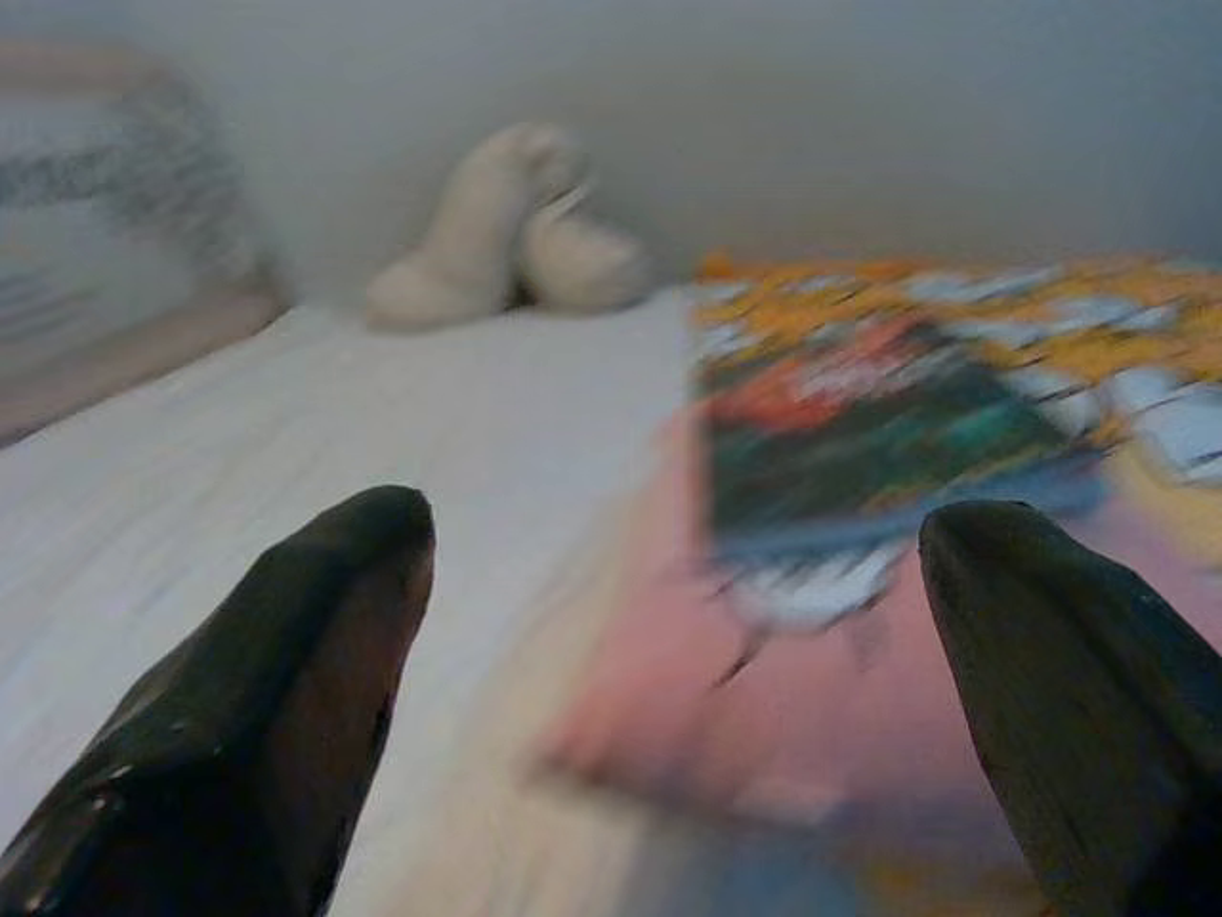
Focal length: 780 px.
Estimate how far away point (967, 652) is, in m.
0.092
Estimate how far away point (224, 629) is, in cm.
6.6
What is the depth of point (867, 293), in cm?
112.2
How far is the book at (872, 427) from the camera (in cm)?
32.1
